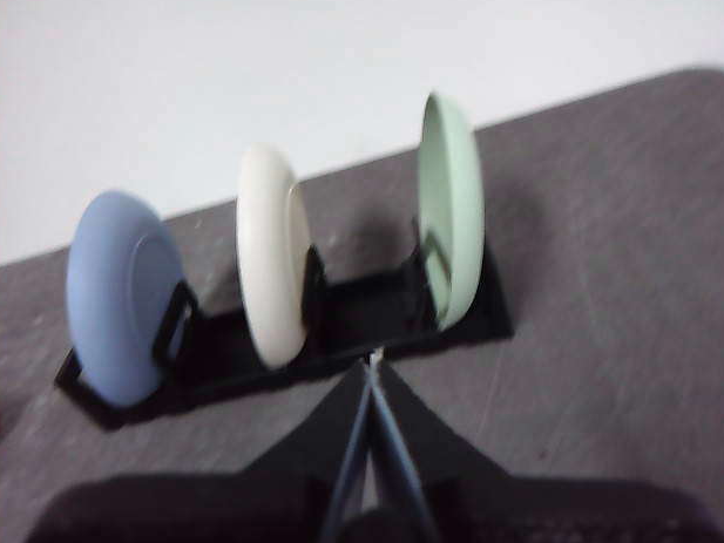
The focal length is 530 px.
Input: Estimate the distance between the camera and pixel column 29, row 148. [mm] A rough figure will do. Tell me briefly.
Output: 778 mm, roughly.
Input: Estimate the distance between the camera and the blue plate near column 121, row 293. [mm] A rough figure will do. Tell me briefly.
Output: 429 mm, roughly.
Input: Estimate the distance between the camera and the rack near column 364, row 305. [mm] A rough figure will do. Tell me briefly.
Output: 541 mm, roughly.
